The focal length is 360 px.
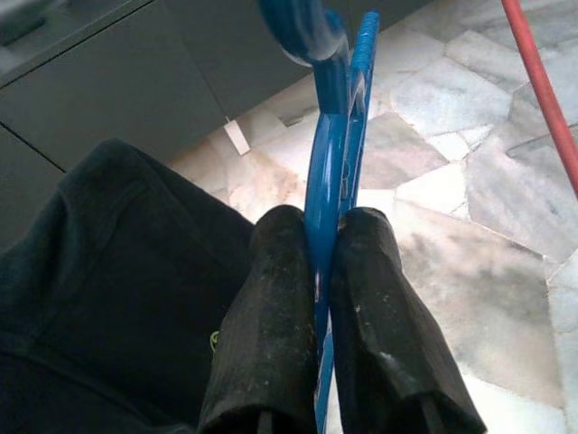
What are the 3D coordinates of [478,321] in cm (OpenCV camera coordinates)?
(36.9, 19.8, 71.2)

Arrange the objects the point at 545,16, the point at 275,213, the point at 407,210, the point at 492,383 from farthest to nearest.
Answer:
the point at 545,16, the point at 407,210, the point at 492,383, the point at 275,213

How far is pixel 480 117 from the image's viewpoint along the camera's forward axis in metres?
0.946

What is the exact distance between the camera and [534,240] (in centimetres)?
76.1

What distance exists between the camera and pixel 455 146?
3.034 ft

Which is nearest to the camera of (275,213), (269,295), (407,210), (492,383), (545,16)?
(269,295)

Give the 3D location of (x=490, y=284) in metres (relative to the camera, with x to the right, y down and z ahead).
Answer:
(0.410, 0.130, 0.741)

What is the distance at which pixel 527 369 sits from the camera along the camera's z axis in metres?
0.655

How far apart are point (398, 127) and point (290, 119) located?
329mm

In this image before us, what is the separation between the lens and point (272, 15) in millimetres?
67

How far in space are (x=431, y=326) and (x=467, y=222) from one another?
2.771 ft

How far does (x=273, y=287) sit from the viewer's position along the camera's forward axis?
0.210ft

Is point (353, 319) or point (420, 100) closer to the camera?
point (353, 319)

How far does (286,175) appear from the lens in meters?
1.026

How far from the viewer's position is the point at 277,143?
1.097m

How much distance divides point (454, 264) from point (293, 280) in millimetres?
801

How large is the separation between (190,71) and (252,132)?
1.312 feet

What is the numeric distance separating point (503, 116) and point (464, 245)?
38.9 cm

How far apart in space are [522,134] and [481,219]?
0.264m

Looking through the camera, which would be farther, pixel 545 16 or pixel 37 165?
pixel 545 16

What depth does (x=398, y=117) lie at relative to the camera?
1.018m

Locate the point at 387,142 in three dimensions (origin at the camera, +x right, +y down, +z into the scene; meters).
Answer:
(0.265, -0.212, 0.987)

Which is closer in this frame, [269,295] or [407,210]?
[269,295]
